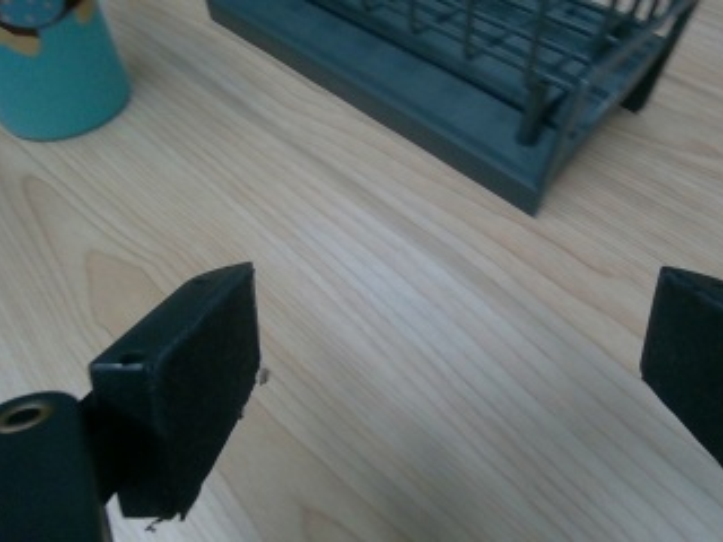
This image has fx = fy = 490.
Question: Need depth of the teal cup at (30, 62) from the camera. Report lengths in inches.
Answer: about 8.0 inches

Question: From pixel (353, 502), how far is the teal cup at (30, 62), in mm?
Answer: about 206 millimeters

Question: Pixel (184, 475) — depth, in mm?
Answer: about 69 millimeters

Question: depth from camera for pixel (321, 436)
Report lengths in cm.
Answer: about 14.7 centimeters

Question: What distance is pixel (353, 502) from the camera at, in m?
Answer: about 0.136 meters

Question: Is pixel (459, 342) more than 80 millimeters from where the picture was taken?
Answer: yes

